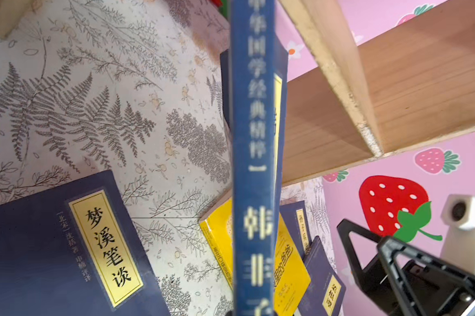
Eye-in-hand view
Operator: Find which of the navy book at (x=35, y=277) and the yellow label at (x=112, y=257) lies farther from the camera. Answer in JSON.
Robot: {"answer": "yellow label"}
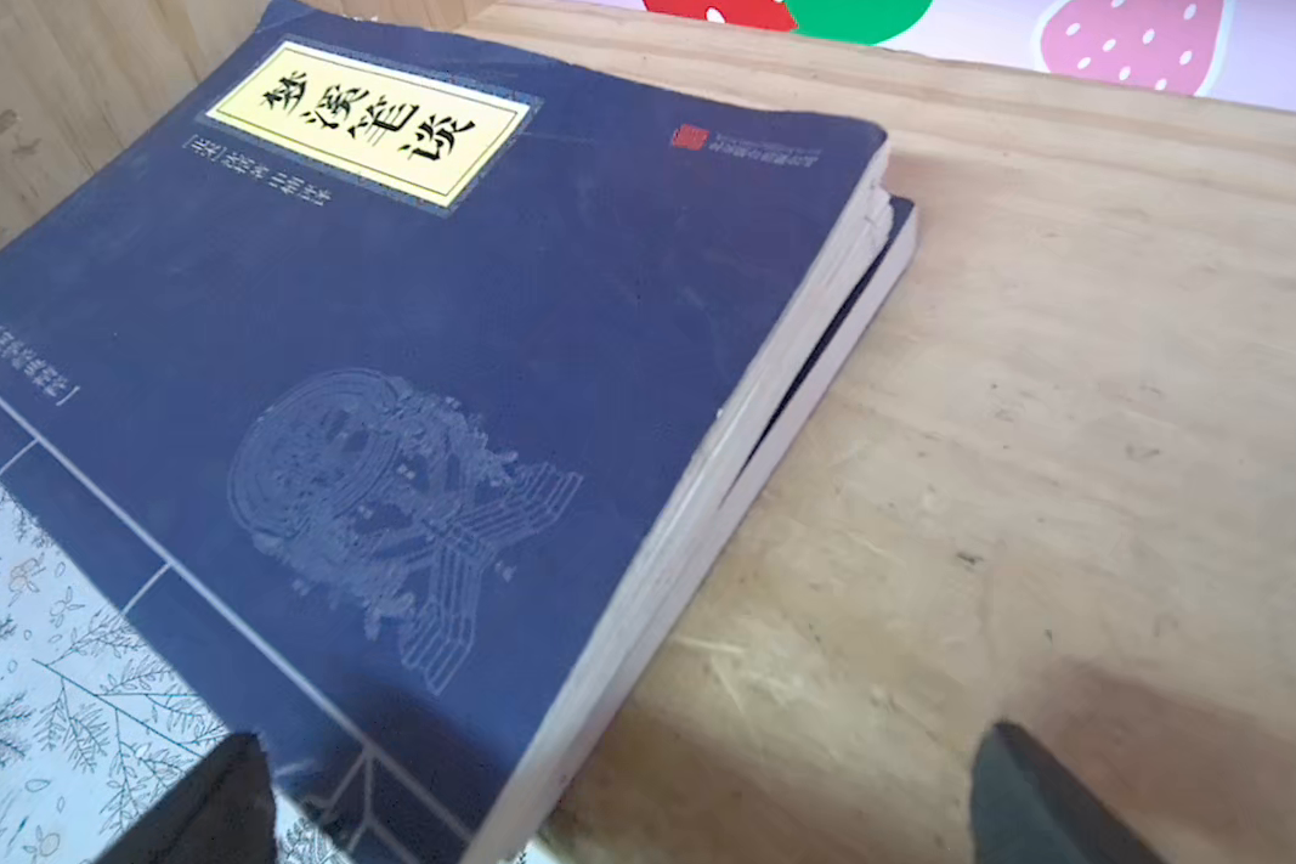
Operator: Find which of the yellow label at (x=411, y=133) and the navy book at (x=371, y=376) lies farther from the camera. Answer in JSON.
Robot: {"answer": "yellow label"}
